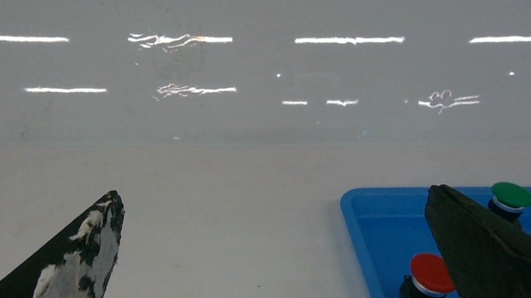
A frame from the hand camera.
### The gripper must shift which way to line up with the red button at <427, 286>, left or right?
right

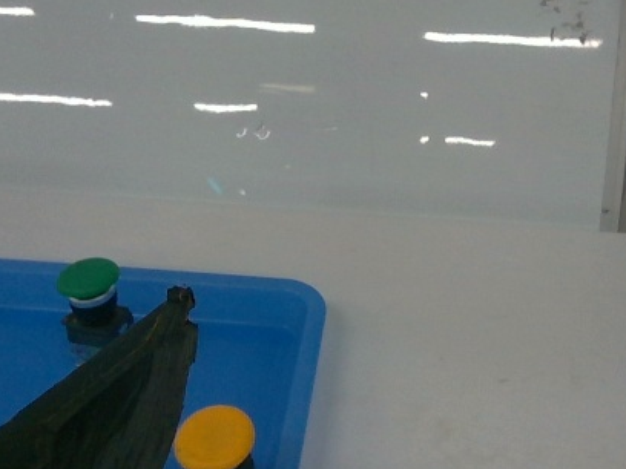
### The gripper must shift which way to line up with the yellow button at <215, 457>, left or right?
left

